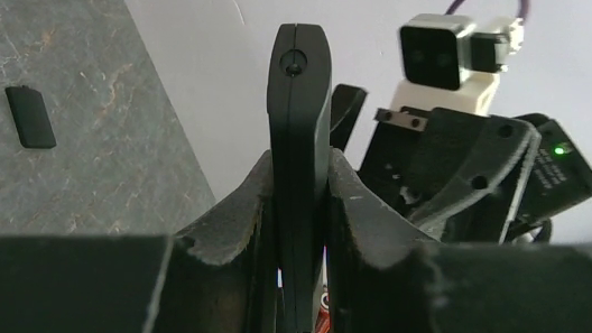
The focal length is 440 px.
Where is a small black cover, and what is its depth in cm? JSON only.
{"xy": [27, 105], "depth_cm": 39.0}
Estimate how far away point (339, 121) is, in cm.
27.0
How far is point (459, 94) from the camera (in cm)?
26.8
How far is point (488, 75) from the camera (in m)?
0.266
